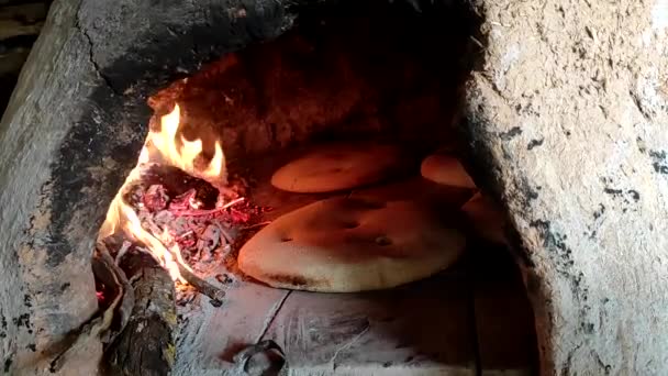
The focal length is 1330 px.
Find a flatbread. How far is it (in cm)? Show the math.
Location: (351, 245)
Edge pixels: (238, 256), (463, 239)
Span in pixels = sqrt((463 - 238)^2 + (256 - 239)^2) = 226 px
Actual span: about 27.0 cm
Distance from the camera = focal length * actual span / span in pixels = 1330 * 27.0 / 226 = 158.9 cm
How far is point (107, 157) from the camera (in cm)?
135.4
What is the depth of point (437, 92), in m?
1.875
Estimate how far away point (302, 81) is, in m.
1.883
